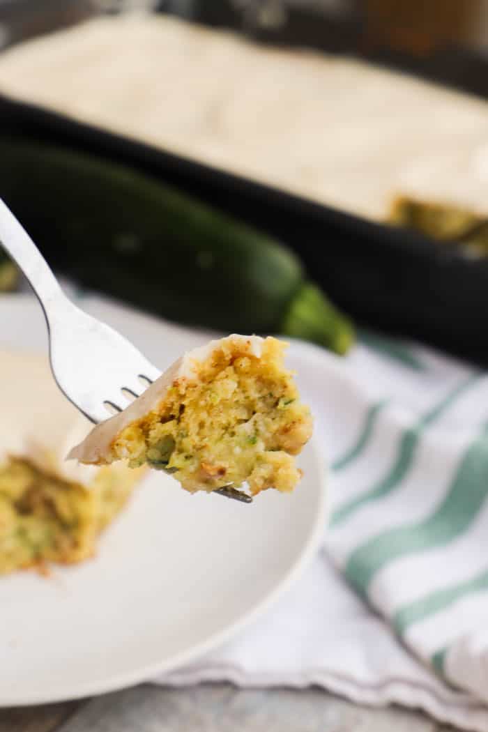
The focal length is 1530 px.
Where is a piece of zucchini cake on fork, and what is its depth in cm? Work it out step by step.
Pixel: (215, 421)
Edges: (72, 452), (305, 406)
Size in the image = √((305 − 72)² + (452 − 406)²) = 237 px
Real size ≈ 5.2 cm
Depth = focal length × real size / size in the image = 1530 × 5.2 / 237 = 33.6 cm
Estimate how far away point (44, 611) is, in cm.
43.7
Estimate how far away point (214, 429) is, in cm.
33.6
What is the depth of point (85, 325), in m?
0.351
